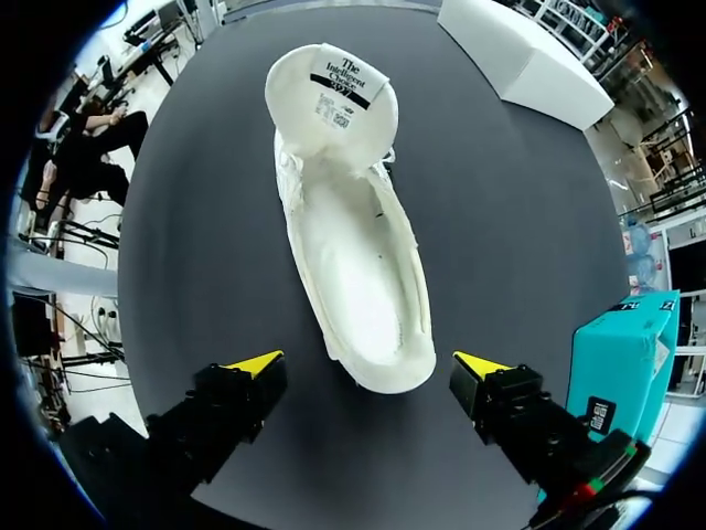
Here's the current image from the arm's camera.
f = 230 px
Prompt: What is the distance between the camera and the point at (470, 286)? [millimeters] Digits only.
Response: 232

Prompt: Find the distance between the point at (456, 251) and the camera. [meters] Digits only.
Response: 0.236

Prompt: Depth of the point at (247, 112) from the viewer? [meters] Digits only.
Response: 0.242

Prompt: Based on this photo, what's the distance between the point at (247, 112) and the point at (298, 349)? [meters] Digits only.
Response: 0.326

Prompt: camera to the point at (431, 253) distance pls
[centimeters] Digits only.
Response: 23.4

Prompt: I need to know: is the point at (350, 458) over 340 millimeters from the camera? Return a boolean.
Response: False

